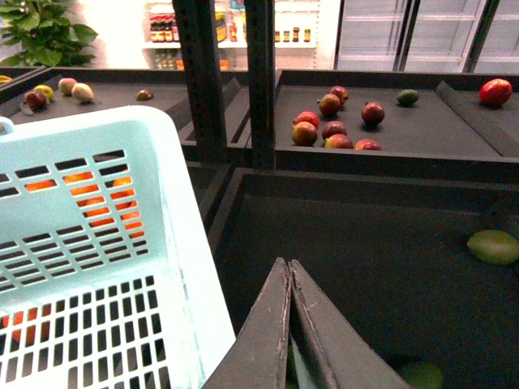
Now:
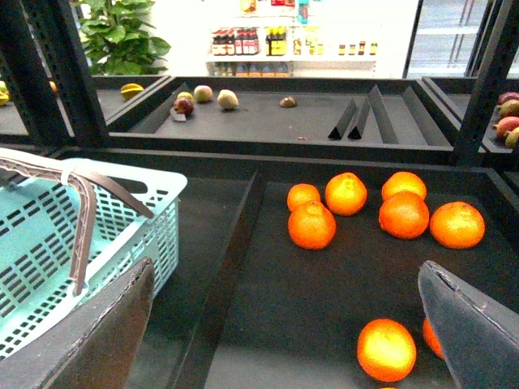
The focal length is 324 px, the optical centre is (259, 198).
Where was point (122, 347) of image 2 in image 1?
on the gripper
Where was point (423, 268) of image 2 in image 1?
on the gripper
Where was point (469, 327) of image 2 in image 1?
on the gripper
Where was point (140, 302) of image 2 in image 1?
on the gripper
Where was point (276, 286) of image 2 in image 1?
hidden
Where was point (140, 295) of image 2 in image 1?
on the gripper
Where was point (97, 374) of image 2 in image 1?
on the gripper
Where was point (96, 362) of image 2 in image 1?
on the gripper
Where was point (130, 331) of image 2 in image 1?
on the gripper
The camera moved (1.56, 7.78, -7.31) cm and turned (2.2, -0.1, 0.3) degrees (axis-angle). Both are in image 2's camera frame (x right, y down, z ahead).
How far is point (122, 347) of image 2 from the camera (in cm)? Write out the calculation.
Same point in image 1: it moves with the camera, so can't triangulate
Depth by eye ≈ 8.1 cm
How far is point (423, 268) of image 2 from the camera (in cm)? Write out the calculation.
Same point in image 1: it moves with the camera, so can't triangulate
Depth by eye ≈ 10.0 cm
